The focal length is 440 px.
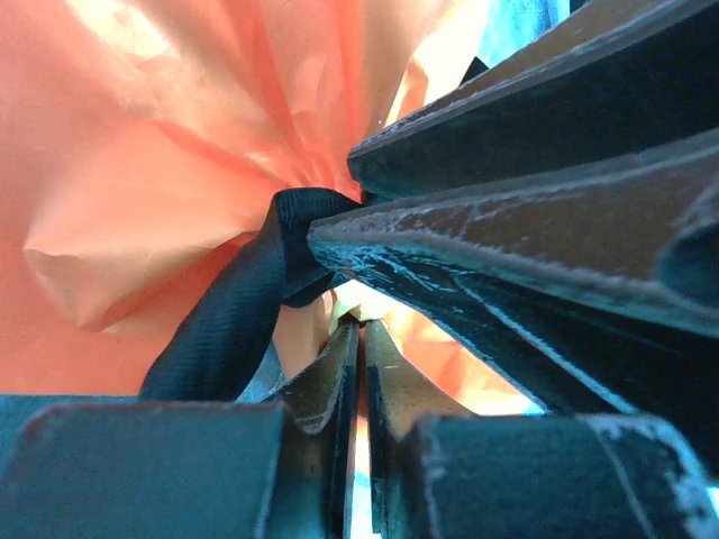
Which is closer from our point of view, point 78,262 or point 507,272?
point 507,272

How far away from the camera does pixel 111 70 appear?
0.089 metres

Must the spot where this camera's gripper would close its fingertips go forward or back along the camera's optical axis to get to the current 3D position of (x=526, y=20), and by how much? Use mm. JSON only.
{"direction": "forward", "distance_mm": 93}

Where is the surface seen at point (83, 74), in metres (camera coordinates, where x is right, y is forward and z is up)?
(-0.055, 0.085, 0.038)

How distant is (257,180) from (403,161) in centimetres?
4.1

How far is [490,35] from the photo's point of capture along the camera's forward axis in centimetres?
22.2

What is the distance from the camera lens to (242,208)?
9.8 cm

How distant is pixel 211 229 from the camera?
0.090m

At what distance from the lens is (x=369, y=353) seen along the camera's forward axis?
0.357 ft

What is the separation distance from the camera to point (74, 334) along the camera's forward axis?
8.1 centimetres

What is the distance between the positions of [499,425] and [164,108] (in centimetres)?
9.7

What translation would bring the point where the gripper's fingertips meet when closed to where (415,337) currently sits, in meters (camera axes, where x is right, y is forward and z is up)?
(0.020, 0.013, -0.006)

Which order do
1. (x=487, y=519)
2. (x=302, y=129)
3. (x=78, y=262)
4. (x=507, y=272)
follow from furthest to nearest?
(x=302, y=129) → (x=78, y=262) → (x=507, y=272) → (x=487, y=519)

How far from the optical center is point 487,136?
75 mm

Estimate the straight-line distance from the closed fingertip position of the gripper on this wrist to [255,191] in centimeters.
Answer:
6.2

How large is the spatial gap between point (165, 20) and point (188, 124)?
2.2 cm

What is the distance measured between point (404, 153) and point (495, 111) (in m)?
0.024

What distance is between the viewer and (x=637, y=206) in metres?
0.042

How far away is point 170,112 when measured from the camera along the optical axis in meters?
0.098

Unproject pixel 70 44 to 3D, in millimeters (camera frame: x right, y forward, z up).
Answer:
(-58, 85, 44)

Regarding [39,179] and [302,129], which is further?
[302,129]

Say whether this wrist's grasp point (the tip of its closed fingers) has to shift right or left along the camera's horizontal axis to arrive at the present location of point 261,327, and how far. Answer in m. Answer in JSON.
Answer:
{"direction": "left", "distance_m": 0.019}

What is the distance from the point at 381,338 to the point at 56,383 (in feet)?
0.240

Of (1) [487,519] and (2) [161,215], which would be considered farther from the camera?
(2) [161,215]

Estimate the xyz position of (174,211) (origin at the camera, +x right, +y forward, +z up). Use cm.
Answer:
(-3.8, 8.8, 1.2)

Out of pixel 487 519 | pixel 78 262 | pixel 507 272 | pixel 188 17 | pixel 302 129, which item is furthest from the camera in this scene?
pixel 302 129

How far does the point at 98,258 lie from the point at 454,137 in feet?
0.220
